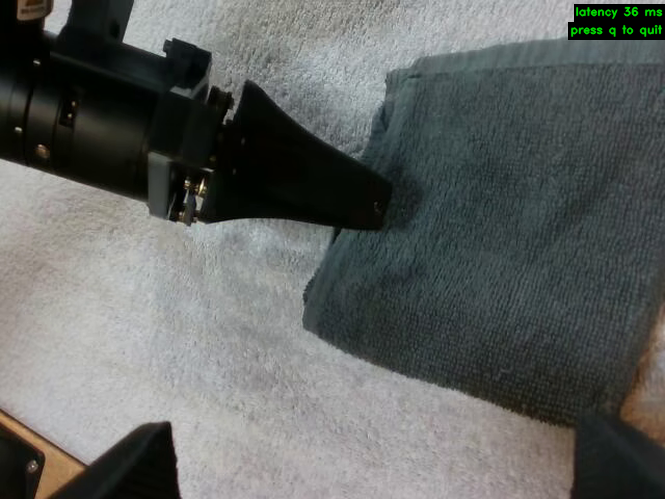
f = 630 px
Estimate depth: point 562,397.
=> About 26.0 cm.
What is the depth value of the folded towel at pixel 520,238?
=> About 27.4 cm.
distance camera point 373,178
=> About 27.8 cm.
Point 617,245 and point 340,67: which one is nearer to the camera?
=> Point 617,245.
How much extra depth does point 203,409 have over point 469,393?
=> About 8.3 cm.
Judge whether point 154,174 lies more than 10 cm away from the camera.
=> Yep.
